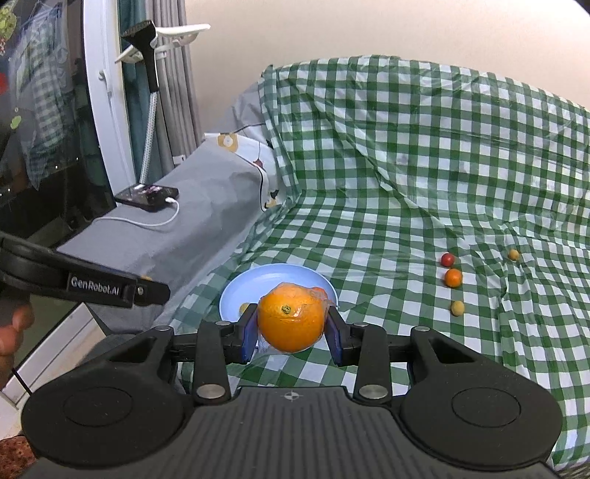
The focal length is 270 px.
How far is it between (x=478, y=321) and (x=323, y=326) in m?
0.433

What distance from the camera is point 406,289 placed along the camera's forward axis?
48.7 cm

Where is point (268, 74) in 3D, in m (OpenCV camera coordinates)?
(-0.075, -0.529, 0.728)

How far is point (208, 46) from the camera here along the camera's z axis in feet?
2.901

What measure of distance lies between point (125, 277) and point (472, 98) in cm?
82.1

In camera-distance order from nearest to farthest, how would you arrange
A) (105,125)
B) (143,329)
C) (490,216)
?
(143,329) < (490,216) < (105,125)

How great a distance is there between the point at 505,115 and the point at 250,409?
0.847 m

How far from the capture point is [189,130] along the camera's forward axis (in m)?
1.042

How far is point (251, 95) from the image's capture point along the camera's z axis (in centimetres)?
75.0

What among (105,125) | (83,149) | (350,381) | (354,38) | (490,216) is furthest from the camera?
(83,149)

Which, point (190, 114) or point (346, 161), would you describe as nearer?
point (346, 161)

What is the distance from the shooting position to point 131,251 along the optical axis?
0.397 meters

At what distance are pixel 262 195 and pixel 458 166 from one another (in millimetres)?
552

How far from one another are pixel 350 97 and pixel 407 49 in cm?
28.4

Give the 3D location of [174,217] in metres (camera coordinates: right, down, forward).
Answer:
(-0.202, -0.050, 0.442)

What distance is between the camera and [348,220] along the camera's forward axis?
695 mm

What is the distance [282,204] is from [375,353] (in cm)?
67.9

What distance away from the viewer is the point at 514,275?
463 millimetres

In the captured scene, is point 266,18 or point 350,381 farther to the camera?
point 266,18

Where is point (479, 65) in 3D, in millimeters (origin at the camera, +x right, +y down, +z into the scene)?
(569, -552, 557)

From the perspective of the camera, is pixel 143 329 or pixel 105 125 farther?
pixel 105 125

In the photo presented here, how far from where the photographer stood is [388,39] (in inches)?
25.65

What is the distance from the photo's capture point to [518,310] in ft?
1.297
